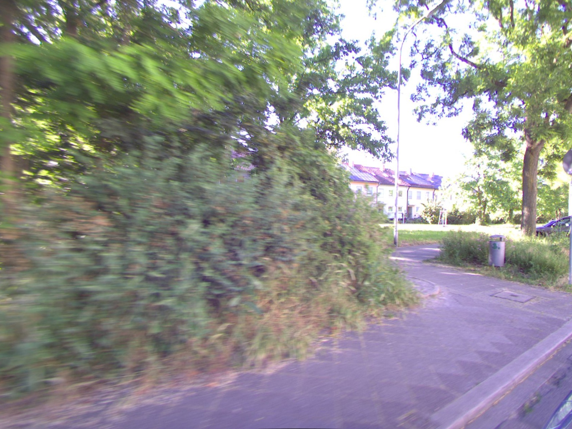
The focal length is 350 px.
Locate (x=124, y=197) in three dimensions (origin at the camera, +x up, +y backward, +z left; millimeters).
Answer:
(141, -3188, 1419)

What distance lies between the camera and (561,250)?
848 centimetres

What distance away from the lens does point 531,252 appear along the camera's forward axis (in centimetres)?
849

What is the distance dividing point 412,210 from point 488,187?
956 inches

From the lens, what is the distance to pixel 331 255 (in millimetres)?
4866

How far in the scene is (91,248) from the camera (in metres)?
2.98

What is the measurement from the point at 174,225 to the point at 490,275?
7.67 m

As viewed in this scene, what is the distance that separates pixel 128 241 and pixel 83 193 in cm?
58

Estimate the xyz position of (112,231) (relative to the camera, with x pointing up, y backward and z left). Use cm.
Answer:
(-14, -311, 149)

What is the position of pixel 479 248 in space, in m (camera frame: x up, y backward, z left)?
(-0.90, -9.54, -5.31)

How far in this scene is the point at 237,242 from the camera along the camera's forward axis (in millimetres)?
3733

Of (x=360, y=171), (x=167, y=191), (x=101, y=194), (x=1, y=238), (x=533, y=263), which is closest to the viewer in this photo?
(x=1, y=238)

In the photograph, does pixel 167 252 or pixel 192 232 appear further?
pixel 167 252

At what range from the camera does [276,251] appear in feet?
13.4

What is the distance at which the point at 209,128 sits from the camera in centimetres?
425

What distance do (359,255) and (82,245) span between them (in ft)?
11.4

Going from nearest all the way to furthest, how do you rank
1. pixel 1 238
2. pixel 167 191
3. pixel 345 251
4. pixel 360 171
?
1. pixel 1 238
2. pixel 167 191
3. pixel 345 251
4. pixel 360 171

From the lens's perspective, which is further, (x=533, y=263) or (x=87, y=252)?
(x=533, y=263)

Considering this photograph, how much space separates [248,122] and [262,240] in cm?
183

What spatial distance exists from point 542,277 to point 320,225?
6052mm

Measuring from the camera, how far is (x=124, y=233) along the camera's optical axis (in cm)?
313

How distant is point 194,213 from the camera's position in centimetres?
343
